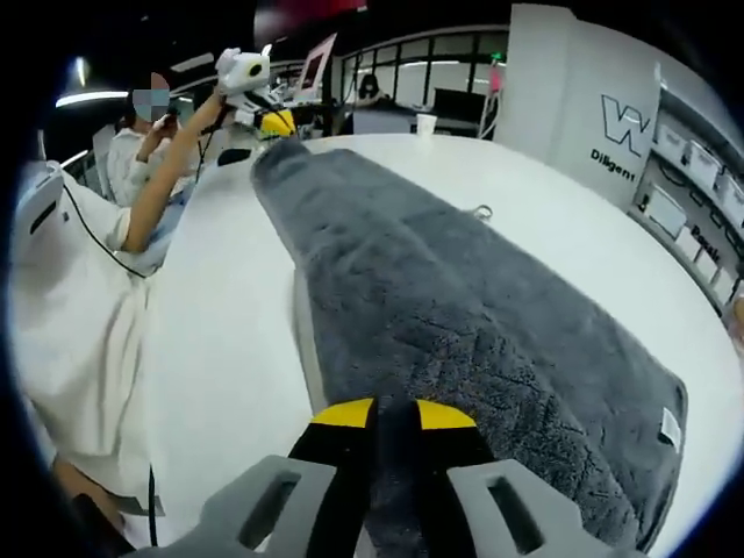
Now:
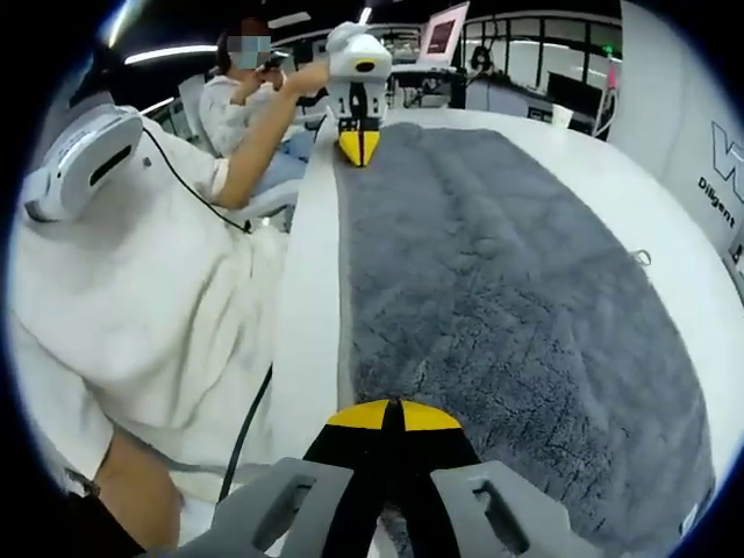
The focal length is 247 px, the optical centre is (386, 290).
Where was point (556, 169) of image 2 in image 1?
[401, 166]
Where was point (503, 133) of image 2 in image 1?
[354, 148]
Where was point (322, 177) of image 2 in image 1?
[193, 216]
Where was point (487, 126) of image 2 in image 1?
[345, 146]
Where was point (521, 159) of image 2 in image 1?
[363, 166]
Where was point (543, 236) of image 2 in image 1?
[357, 216]
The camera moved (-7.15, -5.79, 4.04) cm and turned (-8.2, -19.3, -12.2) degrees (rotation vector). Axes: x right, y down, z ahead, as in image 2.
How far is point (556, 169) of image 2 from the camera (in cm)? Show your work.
In image 1: (401, 166)
Lens distortion: too large to triangulate
Estimated depth ≈ 30.2 cm
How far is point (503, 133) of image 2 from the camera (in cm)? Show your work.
In image 1: (354, 148)
Lens distortion: too large to triangulate
Estimated depth ≈ 40.4 cm
